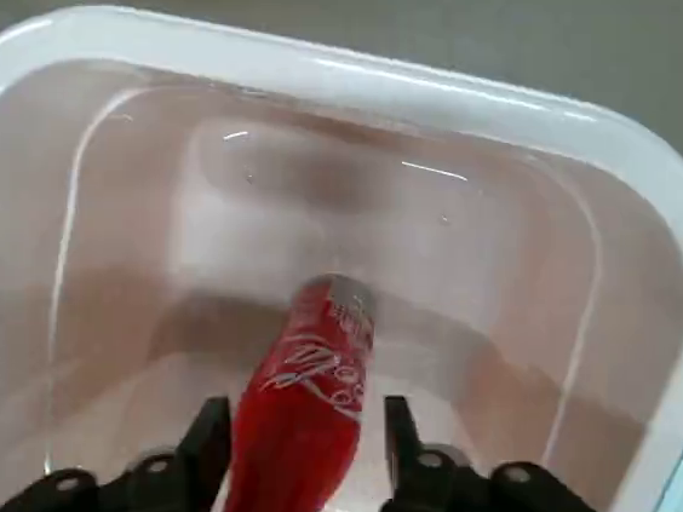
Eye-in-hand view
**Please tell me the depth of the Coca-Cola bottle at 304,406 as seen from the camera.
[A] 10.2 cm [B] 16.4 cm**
B

